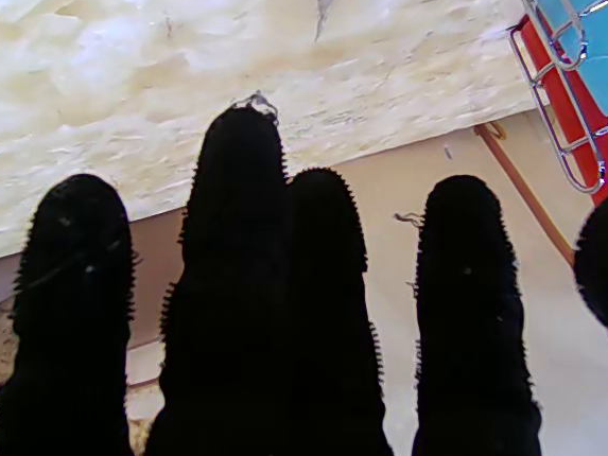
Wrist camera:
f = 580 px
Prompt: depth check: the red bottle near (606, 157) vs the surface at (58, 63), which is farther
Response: red bottle near (606, 157)

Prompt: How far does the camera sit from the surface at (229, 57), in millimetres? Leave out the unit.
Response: 237

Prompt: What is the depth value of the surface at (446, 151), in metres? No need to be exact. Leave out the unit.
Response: 0.49

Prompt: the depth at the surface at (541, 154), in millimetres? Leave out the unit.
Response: 499

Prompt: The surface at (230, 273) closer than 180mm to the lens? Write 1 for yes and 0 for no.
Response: 1

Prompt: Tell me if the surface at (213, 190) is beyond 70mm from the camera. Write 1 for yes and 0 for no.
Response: 1

